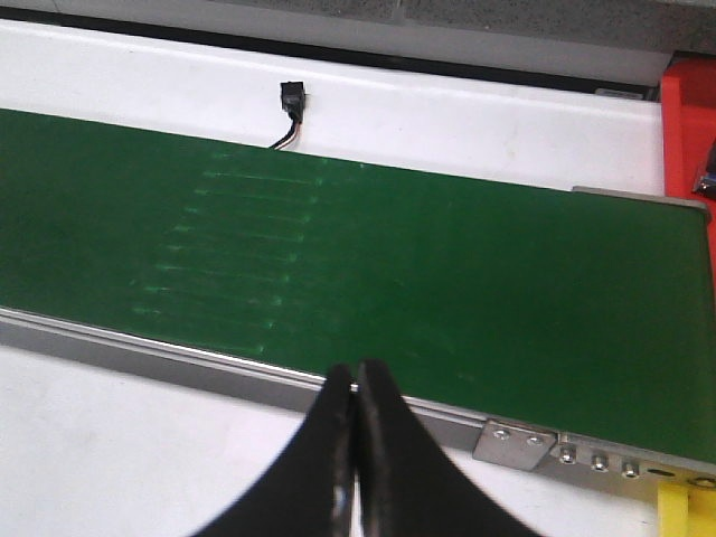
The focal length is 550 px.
The green conveyor belt located at x=550, y=308 has a depth from the camera of 296 mm.
Relative to the jaws, the side-to-side position of the green conveyor belt located at x=550, y=308 is 101 mm to the right.
